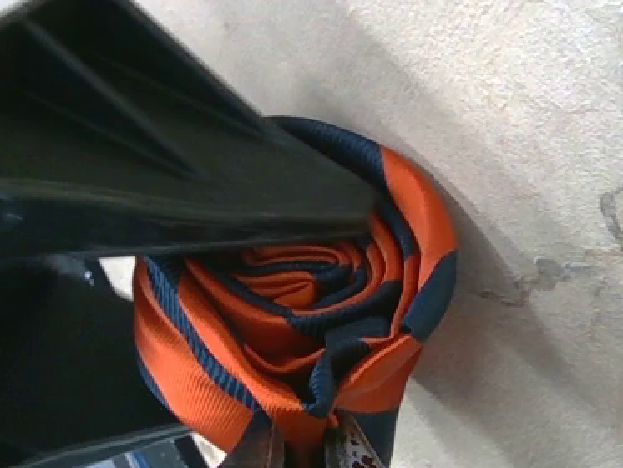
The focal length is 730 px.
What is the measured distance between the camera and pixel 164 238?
135 millimetres

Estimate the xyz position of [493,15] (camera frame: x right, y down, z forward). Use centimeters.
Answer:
(3.5, -4.2, 13.9)

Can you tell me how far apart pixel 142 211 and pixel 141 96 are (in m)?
0.04

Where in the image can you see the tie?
[311,288]

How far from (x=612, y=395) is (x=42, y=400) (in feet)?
0.44

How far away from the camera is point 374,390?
144 millimetres

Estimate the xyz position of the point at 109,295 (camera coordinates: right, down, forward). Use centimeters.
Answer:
(-5.8, 1.8, 20.8)

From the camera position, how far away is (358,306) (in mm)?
148

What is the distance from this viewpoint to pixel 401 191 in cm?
15.8

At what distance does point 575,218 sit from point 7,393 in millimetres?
141

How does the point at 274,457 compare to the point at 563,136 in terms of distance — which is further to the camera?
the point at 563,136

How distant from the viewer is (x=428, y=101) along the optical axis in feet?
0.52

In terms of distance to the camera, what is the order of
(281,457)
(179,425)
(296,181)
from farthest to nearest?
(179,425)
(296,181)
(281,457)

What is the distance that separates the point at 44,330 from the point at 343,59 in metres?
0.11

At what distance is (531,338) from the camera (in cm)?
15.2

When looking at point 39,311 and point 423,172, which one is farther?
point 39,311

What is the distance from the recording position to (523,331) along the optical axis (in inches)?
6.05

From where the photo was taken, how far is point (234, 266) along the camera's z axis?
0.15m
